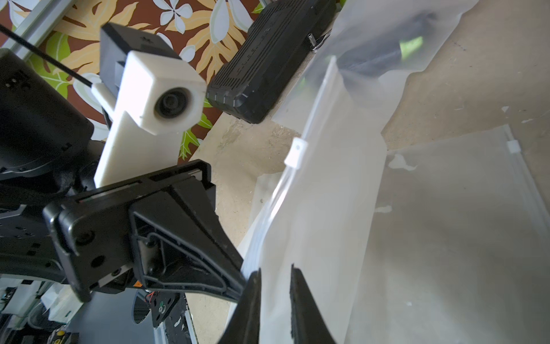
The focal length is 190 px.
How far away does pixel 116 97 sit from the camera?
0.336 feet

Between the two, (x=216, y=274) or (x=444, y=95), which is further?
(x=444, y=95)

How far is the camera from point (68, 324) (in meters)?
0.607

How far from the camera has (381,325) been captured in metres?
0.189

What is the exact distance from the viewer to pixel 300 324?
0.208ft

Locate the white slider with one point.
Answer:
(295, 152)

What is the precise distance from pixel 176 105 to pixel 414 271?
0.247 meters

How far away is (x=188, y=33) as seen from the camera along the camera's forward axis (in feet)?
1.875

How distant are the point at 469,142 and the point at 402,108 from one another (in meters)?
0.095

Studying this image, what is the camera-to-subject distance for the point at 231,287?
0.111 m

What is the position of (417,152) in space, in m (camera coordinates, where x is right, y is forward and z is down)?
(0.178, 0.239, -0.022)

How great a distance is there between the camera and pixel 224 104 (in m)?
0.499

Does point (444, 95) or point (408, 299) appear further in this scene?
point (444, 95)

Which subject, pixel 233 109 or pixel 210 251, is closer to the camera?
pixel 210 251

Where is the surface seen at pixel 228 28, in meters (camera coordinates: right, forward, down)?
(-0.147, 0.631, -0.434)

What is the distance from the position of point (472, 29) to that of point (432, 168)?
0.210 meters

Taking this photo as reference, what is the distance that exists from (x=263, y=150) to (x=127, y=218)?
32.9 centimetres

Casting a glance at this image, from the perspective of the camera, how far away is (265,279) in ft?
0.295
